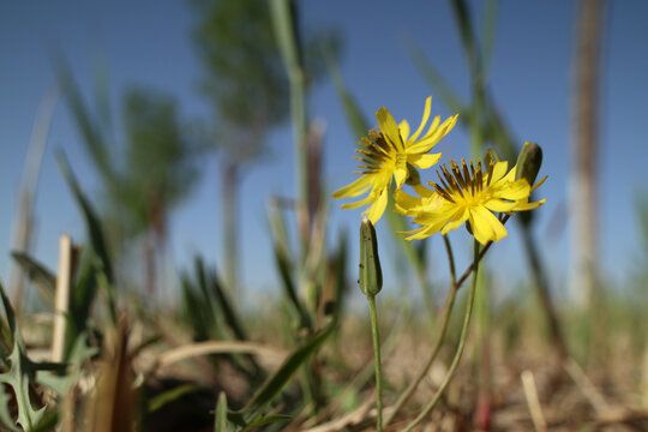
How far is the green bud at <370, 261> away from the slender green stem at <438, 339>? 1.6 cm
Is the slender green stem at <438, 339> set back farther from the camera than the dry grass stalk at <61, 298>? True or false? false
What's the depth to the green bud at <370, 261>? 10.1 cm
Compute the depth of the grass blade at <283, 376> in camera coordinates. 11.6 cm
